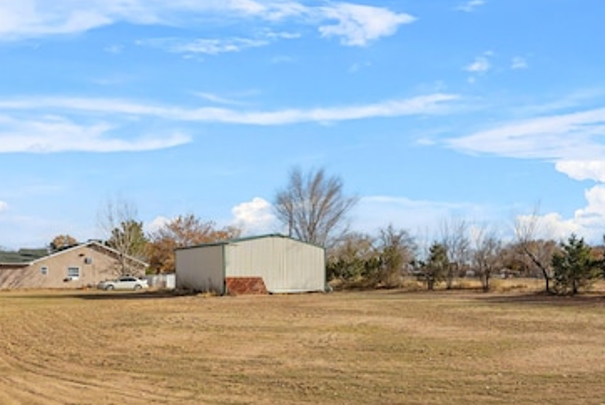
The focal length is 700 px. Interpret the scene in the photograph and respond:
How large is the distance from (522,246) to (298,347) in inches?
1352

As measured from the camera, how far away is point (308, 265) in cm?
4688

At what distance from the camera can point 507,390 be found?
1034 cm

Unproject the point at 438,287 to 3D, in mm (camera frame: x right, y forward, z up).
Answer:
(9735, 49171, -6043)

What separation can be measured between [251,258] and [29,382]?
31701 millimetres

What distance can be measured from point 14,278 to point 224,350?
52581 mm

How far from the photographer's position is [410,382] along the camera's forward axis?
1122cm

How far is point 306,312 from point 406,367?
14797 mm

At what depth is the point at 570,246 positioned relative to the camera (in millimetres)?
39384

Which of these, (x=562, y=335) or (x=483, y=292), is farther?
(x=483, y=292)

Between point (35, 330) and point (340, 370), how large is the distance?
1196 centimetres

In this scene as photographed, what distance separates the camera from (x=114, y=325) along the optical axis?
2225cm

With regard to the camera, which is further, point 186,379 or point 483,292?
point 483,292

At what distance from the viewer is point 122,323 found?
22.8 m

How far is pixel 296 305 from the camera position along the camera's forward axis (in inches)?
1280

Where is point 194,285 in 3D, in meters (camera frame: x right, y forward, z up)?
(-7.06, 46.48, -5.51)

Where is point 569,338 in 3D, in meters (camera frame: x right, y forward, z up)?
(6.78, 17.17, -3.46)

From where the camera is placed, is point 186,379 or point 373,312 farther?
point 373,312

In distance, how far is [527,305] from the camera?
30.3 m

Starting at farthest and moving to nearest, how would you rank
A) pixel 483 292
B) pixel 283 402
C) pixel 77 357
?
pixel 483 292
pixel 77 357
pixel 283 402

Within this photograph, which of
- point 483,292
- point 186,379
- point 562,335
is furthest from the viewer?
point 483,292

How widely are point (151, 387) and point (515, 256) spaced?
150 feet

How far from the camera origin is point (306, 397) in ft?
33.3
